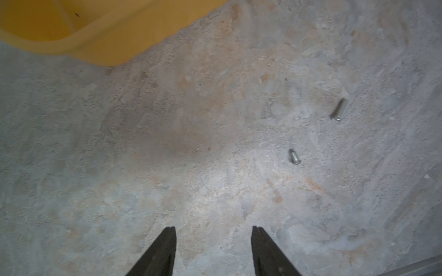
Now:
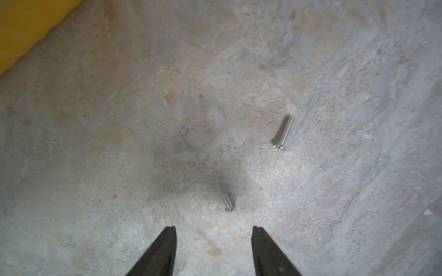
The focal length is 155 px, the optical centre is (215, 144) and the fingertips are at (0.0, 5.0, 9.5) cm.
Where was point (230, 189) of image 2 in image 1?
[296, 149]
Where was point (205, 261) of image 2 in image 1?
[269, 206]
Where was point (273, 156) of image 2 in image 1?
[329, 126]
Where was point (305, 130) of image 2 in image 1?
[352, 110]
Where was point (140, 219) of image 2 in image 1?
[225, 169]
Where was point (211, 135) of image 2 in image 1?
[288, 108]
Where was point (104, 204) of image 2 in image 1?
[199, 155]
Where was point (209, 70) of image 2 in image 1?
[294, 62]
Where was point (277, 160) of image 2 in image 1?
[331, 130]
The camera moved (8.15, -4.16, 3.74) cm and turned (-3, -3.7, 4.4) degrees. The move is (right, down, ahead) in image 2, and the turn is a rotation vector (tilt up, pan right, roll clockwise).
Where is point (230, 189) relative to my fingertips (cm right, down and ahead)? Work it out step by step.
Same point in image 1: (296, 149)
Lens distortion: small
Without the rotation = (296, 149) rotated by (3, 3.7, -4.4) degrees = (309, 134)
Shift in x = 309 - 230 = 79 px
Pixels from centre = 309 - 215 = 94 px
Depth = (focal length * move right - pixels from centre * move ahead) / shift = (155 * 8.15 - 94 * 3.74) / 79 = (1263.25 - 351.56) / 79 = 911.69 / 79 = 11.5 cm
Right of the camera = (x - centre x) * depth / focal length = (230 - 215) * 11.5 / 155 = 1.1 cm
Down from the camera = (y - centre y) * depth / focal length = (189 - 144) * 11.5 / 155 = 3.3 cm
Offset = (right, down, depth) - fingertips = (1.1, 3.3, 11.5) - (0.0, 5.0, 9.5) = (1.1, -1.7, 2.0) cm
If I closed now, would that point be between the fingertips? no
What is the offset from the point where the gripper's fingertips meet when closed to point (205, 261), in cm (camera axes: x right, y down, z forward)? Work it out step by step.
Same point in image 1: (269, 206)
Lens distortion: small
Without the rotation = (269, 206) rotated by (3, 3.7, -4.4) degrees = (284, 194)
Shift in x = 284 - 205 = 79 px
Pixels from centre = 284 - 215 = 69 px
Depth = (focal length * move right - pixels from centre * move ahead) / shift = (155 * 8.15 - 69 * 3.74) / 79 = (1263.25 - 258.06) / 79 = 1005.19 / 79 = 12.7 cm
Right of the camera: about -0.8 cm
Down from the camera: about 9.0 cm
Offset = (right, down, depth) - fingertips = (-0.8, 9.0, 12.7) - (0.0, 5.0, 9.5) = (-0.8, 4.0, 3.2) cm
If I closed now, would that point be between the fingertips? no
